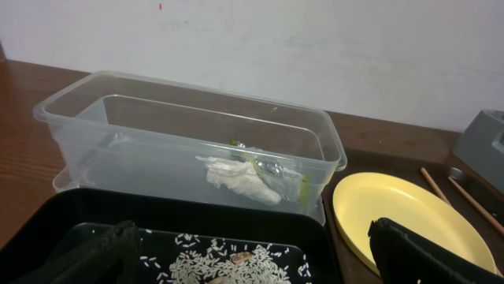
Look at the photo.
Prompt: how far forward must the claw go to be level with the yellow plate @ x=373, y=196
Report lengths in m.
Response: 0.226

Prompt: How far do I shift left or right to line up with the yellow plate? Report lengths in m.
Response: right 0.172

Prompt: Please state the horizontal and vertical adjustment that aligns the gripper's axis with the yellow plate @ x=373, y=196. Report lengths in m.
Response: right 0.172 and down 0.159

